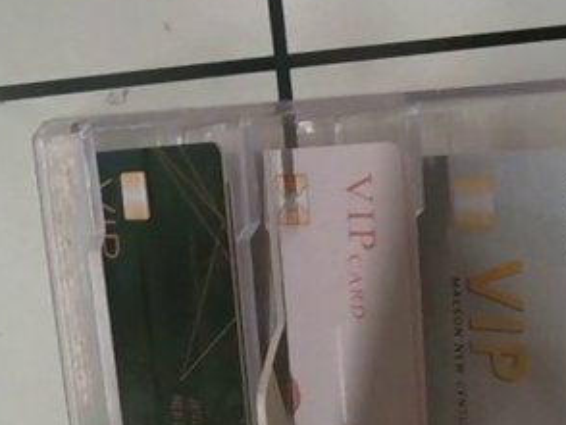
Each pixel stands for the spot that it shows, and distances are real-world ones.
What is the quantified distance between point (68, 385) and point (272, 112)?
91 millimetres

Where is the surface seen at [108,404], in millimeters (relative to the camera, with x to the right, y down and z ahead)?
(-39, 43, 167)

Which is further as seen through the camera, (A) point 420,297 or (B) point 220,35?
(B) point 220,35

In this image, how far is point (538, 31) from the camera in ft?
0.701

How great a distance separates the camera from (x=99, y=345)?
16.6cm

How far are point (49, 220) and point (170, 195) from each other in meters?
0.050

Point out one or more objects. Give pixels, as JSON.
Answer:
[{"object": "clear plastic stand", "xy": [58, 289]}]

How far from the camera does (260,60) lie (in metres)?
0.204

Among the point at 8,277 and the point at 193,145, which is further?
the point at 8,277

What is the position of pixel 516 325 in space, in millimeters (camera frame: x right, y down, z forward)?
(49, 24, 160)

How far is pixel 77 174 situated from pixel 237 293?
0.042m

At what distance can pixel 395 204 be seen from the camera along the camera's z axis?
0.509ft

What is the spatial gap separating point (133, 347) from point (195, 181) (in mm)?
40

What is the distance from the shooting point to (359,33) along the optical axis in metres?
0.207

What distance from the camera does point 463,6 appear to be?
210 mm

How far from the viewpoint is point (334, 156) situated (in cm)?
15.9

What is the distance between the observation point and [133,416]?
0.560ft

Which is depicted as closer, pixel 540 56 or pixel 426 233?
pixel 426 233
